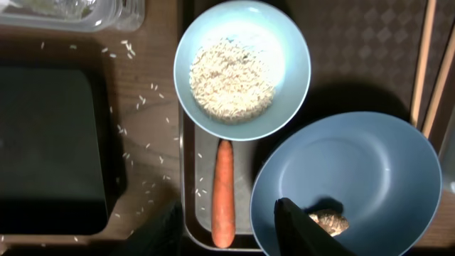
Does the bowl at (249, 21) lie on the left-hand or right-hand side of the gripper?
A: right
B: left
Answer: A
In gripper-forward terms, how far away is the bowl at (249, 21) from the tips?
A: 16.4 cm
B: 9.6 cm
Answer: A
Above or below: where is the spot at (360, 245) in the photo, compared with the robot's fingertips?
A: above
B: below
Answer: B
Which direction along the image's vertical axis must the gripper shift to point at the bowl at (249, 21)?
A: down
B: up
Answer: B
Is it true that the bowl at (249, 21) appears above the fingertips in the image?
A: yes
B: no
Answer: A
